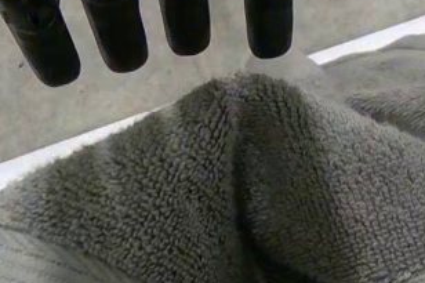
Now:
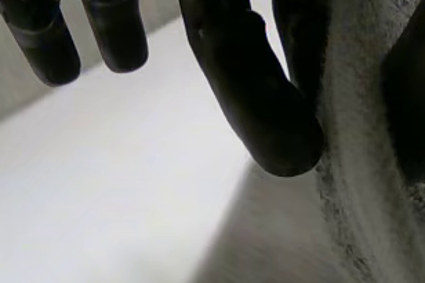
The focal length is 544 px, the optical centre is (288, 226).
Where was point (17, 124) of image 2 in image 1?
[66, 145]
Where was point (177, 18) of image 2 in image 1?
hidden
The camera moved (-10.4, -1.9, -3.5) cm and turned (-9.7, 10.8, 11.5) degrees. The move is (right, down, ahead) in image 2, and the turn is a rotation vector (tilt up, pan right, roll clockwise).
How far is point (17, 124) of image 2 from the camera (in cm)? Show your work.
Match in image 1: (66, 145)
Lens distortion: small
Without the rotation = (66, 145) rotated by (9.7, -10.8, -11.5) degrees = (-100, 98)
Disparity in x = -100 - 17 = -117 px
Pixels from centre = -100 - 288 = -388 px
Depth = (focal length * move right - pixels from centre * move ahead) / disparity = (544 * (-10.4) - (-388) * (-3.5)) / (-117) = (-5657.6 - 1358) / (-117) = -7015.6 / (-117) = 60.0 cm
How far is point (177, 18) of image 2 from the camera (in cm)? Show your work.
Match in image 1: hidden, so can't triangulate
Depth ≈ 69.6 cm
